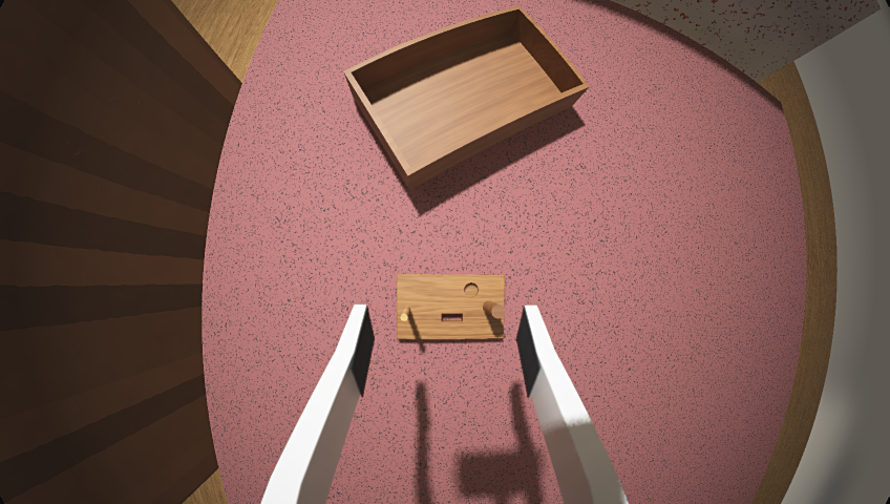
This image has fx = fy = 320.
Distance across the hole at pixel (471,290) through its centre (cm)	1.2
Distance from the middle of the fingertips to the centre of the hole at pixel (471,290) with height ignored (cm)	3.1
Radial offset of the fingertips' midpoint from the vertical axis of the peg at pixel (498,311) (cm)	4.4
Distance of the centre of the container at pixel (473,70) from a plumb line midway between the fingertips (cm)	19.5
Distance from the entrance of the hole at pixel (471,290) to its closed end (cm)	0.4
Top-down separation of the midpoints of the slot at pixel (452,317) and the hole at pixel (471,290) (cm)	2.8
